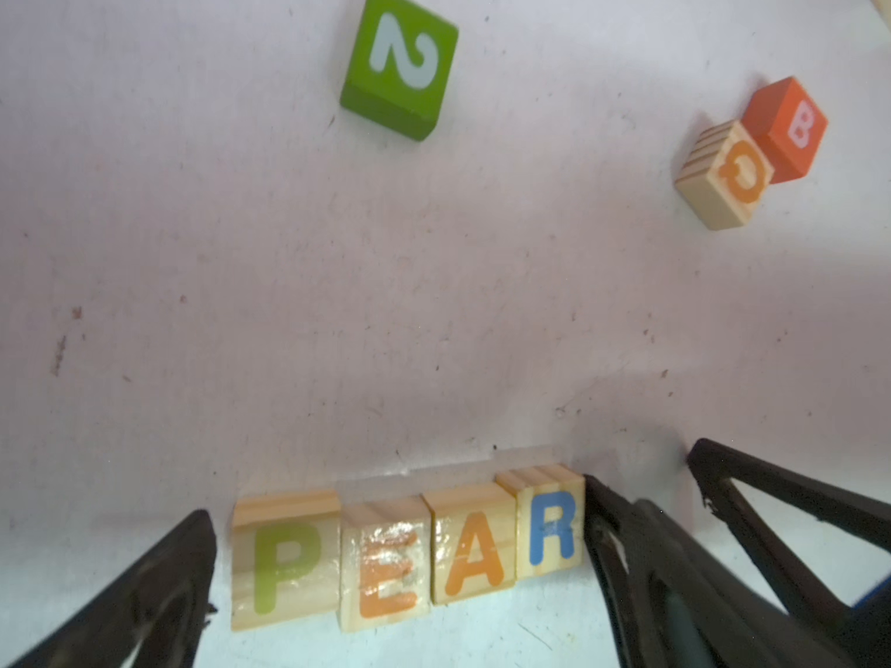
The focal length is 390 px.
[request] the green painted cube how wide
(in cm)
[reply] 2.9 cm
[request] how wide is the block near (283, 528), more than 7 cm?
[reply] no
